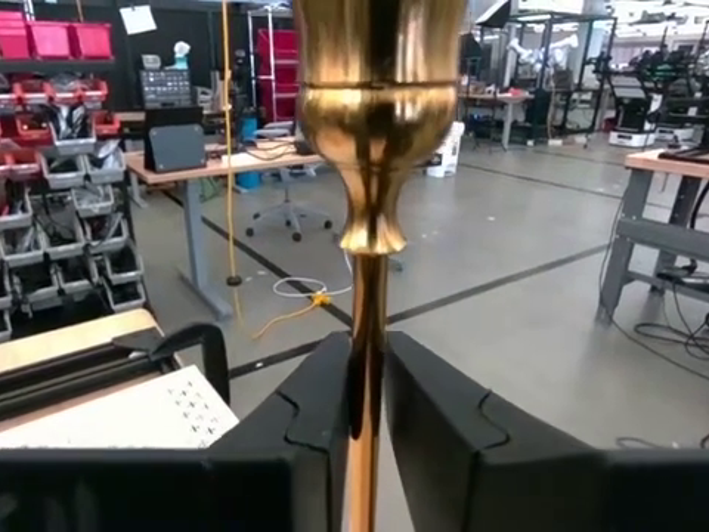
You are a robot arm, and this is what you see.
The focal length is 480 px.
| point x=142, y=204 depth value | 409 cm. |
| point x=519, y=358 depth value | 214 cm. |
| point x=412, y=225 depth value | 372 cm. |
| point x=646, y=118 depth value | 568 cm. |
| point x=501, y=302 depth value | 261 cm. |
| point x=186, y=491 depth value | 3 cm. |
| point x=412, y=225 to point x=186, y=491 straight line | 373 cm. |
